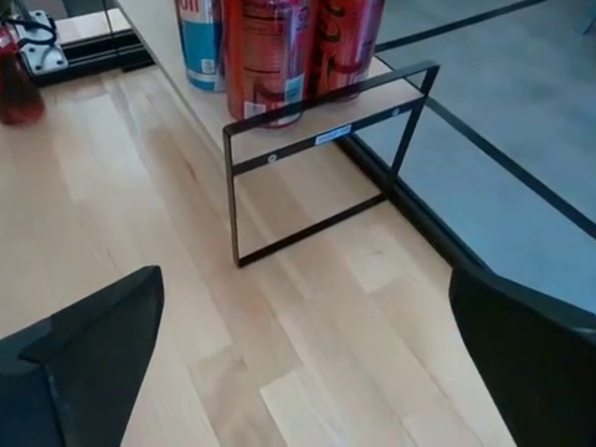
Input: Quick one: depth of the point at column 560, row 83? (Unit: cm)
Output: 233.9 cm.
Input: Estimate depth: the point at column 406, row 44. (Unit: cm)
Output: 253.4 cm.
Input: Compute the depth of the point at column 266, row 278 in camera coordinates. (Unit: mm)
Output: 419 mm.
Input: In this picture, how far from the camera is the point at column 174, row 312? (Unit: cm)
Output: 38.5 cm.
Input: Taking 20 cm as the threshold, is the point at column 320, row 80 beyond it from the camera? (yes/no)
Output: Yes.
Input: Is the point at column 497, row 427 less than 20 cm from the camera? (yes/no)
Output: No.
